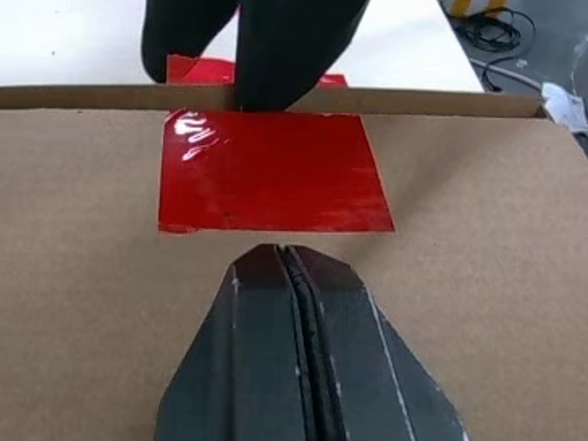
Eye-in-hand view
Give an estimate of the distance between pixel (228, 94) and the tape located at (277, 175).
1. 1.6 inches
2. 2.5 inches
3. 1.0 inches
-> 3
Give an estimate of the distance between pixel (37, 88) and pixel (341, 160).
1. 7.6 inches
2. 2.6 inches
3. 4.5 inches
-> 2
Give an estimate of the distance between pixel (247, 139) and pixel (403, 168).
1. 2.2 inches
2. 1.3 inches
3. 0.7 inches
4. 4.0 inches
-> 2
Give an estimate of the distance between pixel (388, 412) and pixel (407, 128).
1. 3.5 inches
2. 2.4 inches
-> 1
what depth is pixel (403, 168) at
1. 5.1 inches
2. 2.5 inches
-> 1
